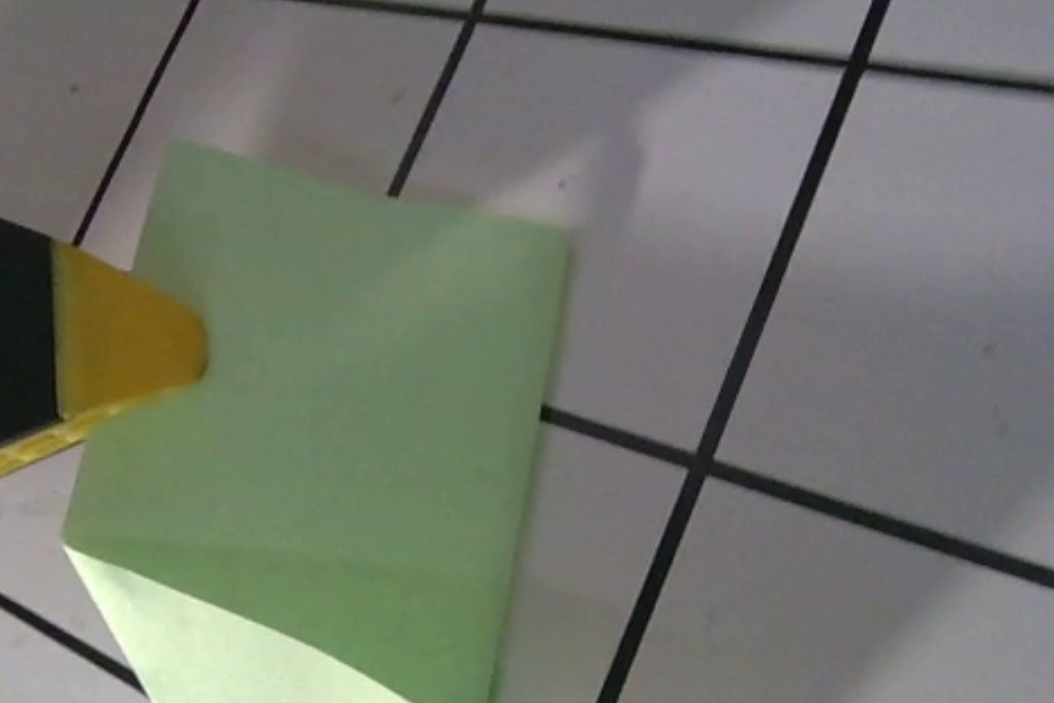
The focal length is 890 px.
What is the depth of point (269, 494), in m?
0.219
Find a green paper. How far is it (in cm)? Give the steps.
Position in the image: (291, 535)
Opposite edges: (67, 534), (502, 620)
Apparent size = √((502 - 67)² + (620 - 534)²) = 443 px
Physical size ≈ 9.8 cm
Depth = focal length × physical size / apparent size = 890 × 9.8 / 443 = 19.7 cm
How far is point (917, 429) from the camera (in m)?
0.179
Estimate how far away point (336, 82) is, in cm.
25.6
